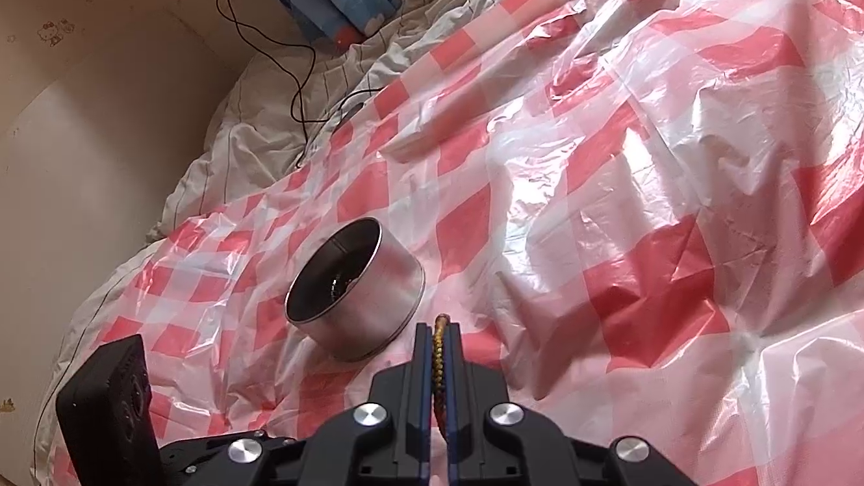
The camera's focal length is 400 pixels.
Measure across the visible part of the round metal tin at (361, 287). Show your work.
Physical size ≈ 9.1 cm
Opposite edges: (312, 338), (403, 246)
Apparent size = √((403 - 312)² + (338 - 246)²) = 129 px
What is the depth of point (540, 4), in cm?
38.0
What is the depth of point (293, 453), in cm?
7.4
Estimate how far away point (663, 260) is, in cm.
14.2
